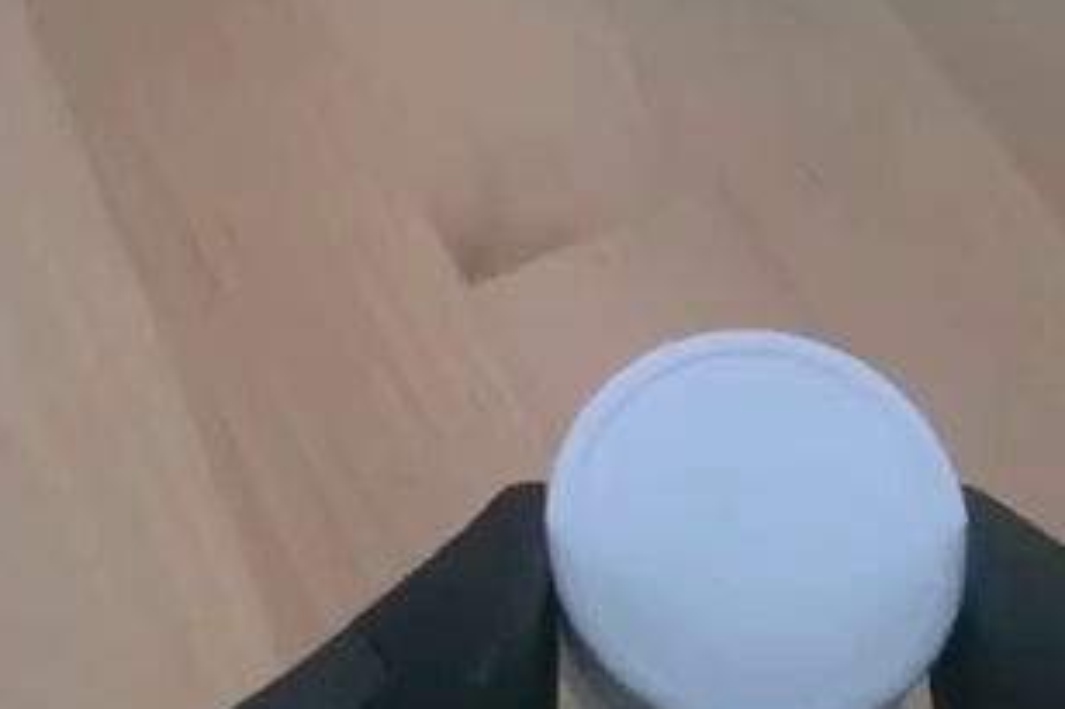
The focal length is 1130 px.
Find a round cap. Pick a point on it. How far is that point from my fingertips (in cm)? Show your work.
Where the fingertips would meet: at (737, 565), depth ≈ 10.9 cm
Round cap: at (755, 510), depth ≈ 9.4 cm
Ahead = object depth - fingertip depth = 9.4 - 10.9 = -1.5 cm
Right of the fingertips ≈ 0.0 cm
Down from the fingertips ≈ -0.7 cm
Distance = sqrt(ahead^2 + right^2 + down^2) = sqrt((-1.5)^2 + 0.0^2 + (-0.7)^2) = 1.7 cm
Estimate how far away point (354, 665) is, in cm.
6.9
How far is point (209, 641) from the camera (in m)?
0.16
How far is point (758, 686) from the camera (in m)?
0.09
